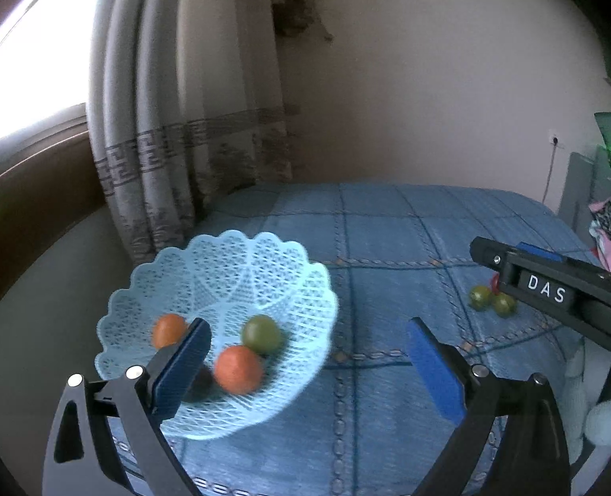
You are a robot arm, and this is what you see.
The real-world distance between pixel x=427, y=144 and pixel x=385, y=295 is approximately 107.2 cm.
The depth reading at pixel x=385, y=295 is 25.1 cm.
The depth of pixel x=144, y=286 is 22.0 cm.
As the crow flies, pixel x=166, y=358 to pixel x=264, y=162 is 73.0 cm.
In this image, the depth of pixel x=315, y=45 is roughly 82.8 cm.
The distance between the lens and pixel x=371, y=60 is 83.8 cm.
